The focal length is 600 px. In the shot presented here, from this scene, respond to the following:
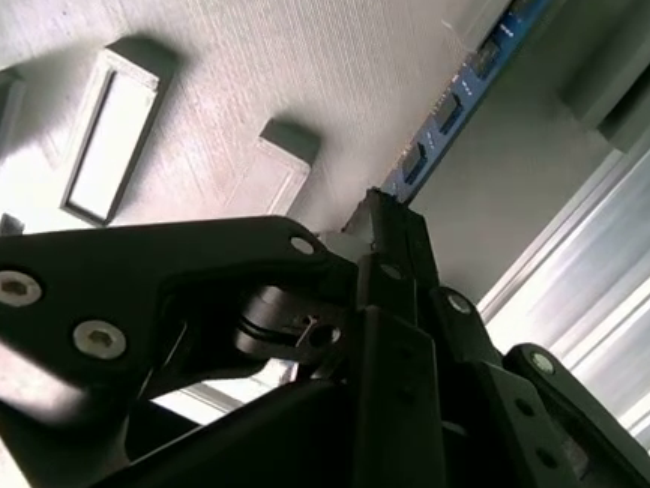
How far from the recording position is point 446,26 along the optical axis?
15.9 centimetres

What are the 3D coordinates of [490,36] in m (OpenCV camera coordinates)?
(0.040, -0.050, 0.143)

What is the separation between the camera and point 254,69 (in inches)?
6.74

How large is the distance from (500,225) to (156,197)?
0.110 meters

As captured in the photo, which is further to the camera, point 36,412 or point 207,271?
point 207,271

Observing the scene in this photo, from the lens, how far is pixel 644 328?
8.07 inches

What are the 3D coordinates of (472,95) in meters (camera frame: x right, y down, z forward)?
(0.037, -0.037, 0.149)

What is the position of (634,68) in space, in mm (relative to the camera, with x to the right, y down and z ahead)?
(73, -41, 138)

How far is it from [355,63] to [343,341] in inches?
3.67

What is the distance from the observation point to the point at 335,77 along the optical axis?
0.170 meters

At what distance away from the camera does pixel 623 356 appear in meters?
0.212

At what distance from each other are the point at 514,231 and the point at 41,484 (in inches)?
6.13

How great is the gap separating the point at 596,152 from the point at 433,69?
2.15 inches

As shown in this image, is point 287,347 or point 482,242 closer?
point 287,347

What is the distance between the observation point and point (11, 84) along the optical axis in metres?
0.180

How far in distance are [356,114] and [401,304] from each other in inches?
3.03

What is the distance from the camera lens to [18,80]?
0.180 metres

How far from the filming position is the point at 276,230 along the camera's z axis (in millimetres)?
120

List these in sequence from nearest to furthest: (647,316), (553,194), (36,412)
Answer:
(36,412) < (553,194) < (647,316)

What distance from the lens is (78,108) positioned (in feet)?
0.561

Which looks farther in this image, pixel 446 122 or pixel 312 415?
pixel 446 122

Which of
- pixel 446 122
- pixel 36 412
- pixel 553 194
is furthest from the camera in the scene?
pixel 553 194

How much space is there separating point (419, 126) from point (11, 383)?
133mm
